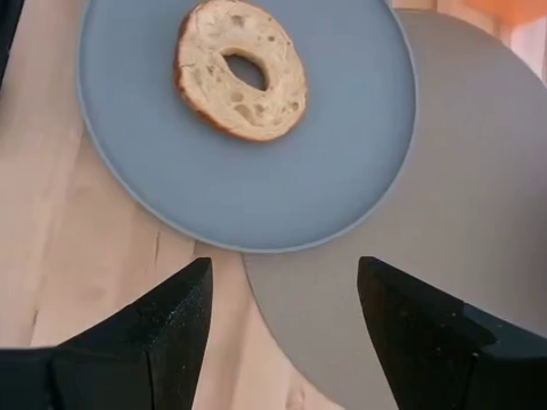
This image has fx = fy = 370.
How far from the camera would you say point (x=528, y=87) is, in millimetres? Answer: 388 mm
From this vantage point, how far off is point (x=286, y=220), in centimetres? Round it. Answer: 28 cm
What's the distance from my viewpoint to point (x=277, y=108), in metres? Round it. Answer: 0.28 m
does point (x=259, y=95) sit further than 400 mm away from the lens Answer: No
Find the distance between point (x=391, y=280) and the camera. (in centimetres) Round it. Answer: 9 cm
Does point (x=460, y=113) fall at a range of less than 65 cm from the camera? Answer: Yes
